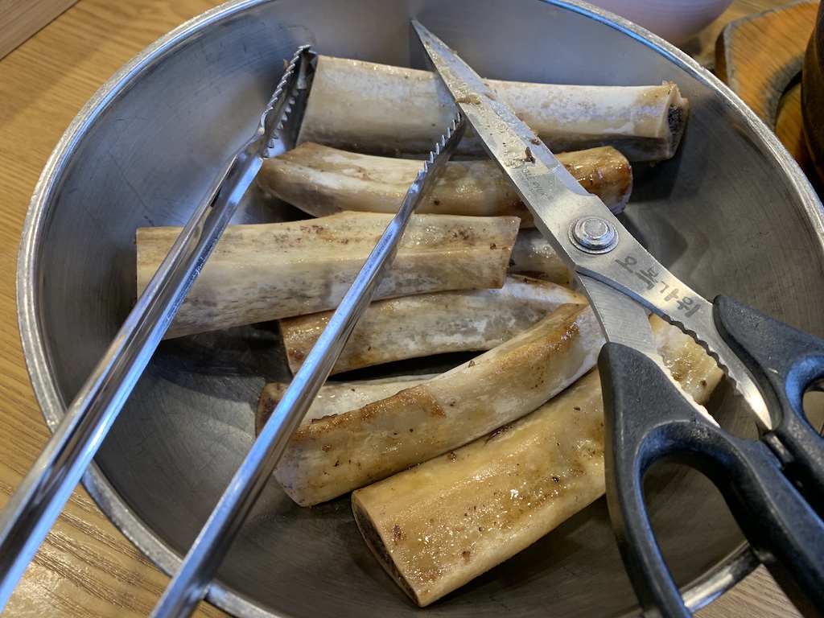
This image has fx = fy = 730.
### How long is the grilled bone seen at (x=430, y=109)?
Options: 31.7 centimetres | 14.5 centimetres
14.5 centimetres

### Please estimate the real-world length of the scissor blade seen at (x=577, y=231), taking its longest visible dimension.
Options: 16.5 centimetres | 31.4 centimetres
16.5 centimetres

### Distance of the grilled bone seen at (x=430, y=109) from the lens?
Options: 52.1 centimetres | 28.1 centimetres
28.1 centimetres

